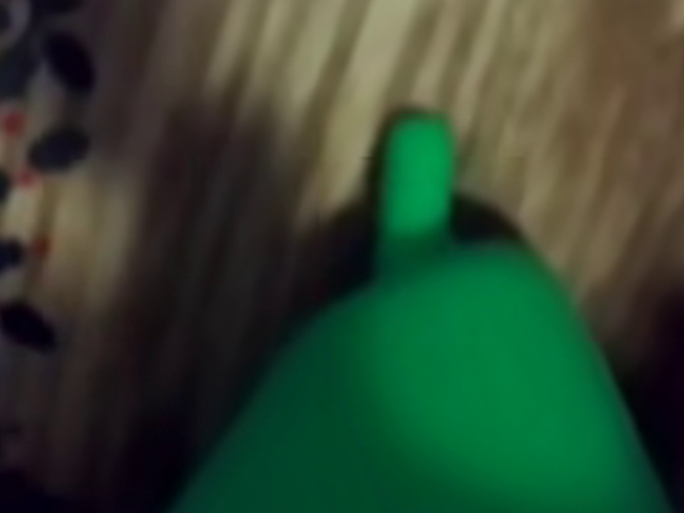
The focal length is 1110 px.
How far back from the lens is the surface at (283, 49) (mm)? 132 mm
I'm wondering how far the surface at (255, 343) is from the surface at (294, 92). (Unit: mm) 33 mm
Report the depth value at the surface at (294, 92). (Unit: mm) 133 mm
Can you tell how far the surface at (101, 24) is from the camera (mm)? 131 mm
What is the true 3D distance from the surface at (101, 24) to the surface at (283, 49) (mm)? 23 mm
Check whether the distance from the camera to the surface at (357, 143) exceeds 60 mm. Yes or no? Yes
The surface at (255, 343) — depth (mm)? 144 mm
